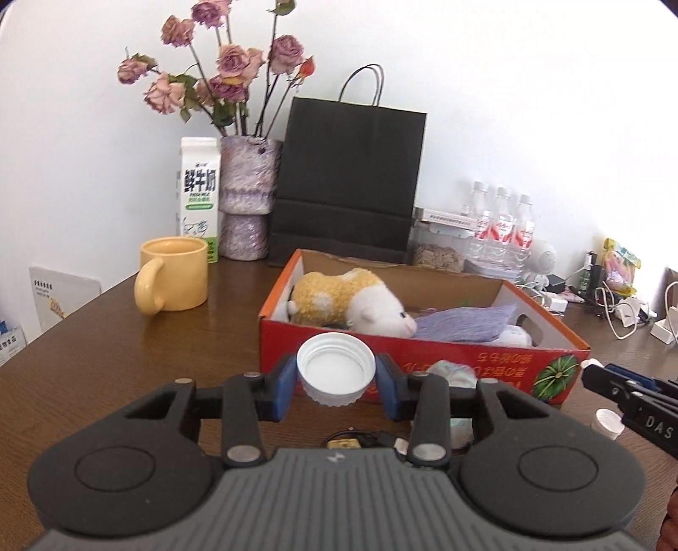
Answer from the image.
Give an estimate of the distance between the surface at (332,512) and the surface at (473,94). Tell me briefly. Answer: About 77.9 centimeters, straight-line.
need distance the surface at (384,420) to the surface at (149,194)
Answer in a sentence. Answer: That's roughly 74.3 centimeters.
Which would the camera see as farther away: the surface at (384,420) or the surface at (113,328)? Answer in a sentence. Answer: My answer is the surface at (113,328).
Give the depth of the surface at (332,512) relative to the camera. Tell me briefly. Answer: About 4.3 centimeters from the camera.
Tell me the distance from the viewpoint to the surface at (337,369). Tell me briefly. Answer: Somewhere near 13.4 centimeters.
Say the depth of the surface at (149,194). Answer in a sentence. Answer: Its depth is about 67.0 centimeters.
